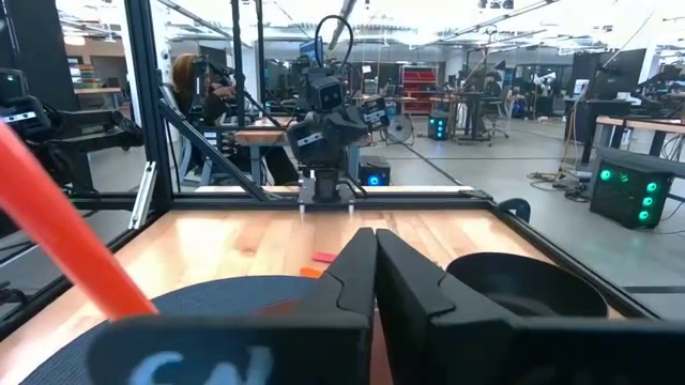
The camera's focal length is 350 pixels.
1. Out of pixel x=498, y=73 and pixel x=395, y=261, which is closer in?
It's pixel x=395, y=261.
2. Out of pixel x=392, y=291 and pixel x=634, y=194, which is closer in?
It's pixel x=392, y=291.
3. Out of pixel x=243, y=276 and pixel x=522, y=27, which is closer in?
It's pixel x=243, y=276.
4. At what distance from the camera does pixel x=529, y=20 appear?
4.51 meters from the camera.
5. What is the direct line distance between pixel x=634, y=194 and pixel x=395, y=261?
Roughly 3.42 meters in a straight line.
